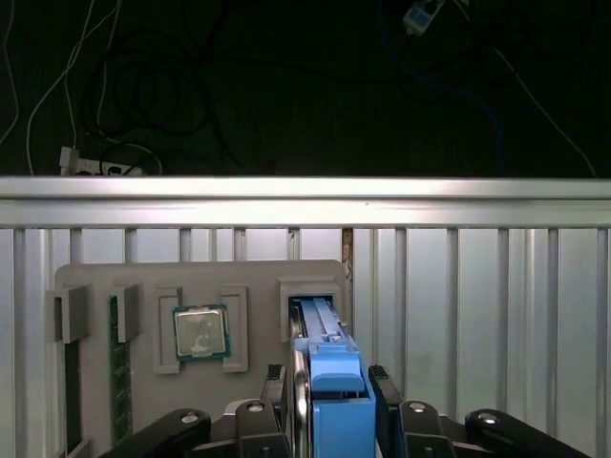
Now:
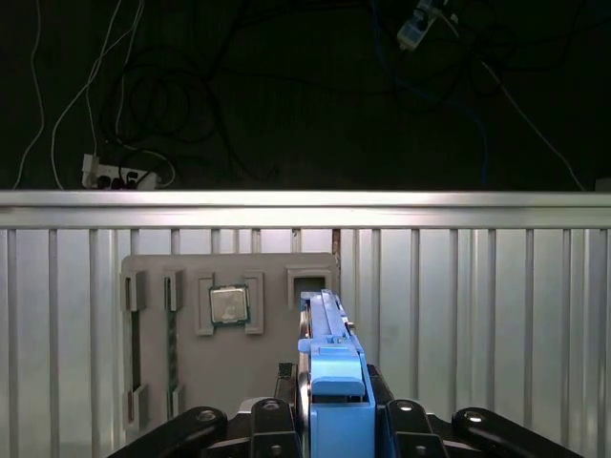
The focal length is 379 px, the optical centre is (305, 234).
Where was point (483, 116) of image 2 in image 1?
[496, 107]
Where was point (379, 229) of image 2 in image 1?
[404, 228]
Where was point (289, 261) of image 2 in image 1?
[283, 272]
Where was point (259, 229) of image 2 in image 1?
[243, 229]
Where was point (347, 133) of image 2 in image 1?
[348, 124]
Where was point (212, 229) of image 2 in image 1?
[181, 229]
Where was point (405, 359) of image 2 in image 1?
[437, 401]
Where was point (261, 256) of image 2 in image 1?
[244, 264]
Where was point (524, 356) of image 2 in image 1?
[595, 397]
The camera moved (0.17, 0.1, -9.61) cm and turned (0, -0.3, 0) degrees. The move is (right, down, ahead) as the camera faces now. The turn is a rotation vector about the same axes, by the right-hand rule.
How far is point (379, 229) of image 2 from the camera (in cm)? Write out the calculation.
Match in image 1: (404, 228)
Lens distortion: small
Corrected for the turn = (404, 228) rotated by (0, 0.3, 0) degrees = (406, 228)
Disparity in x = 406 - 379 = 27 px
Pixels from centre = 406 - 305 = 101 px
Depth = (focal length * move right - pixels from centre * move ahead) / disparity = (379 * 0.17 - 101 * (-9.61)) / 27 = (64.43 - (-970.61)) / 27 = 1035.04 / 27 = 38.3 cm
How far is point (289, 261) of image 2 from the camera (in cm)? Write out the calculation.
Match in image 1: (283, 272)
Lens distortion: small
Corrected for the turn = (283, 272) rotated by (0, 0.3, 0) degrees = (285, 272)
Disparity in y = 272 - 261 = 11 px
Pixels from centre = 272 - 234 = 38 px
Depth = (focal length * move down - pixels from centre * move ahead) / disparity = (379 * 0.1 - 38 * (-9.61)) / 11 = (37.9 - (-365.18)) / 11 = 403.08 / 11 = 36.6 cm
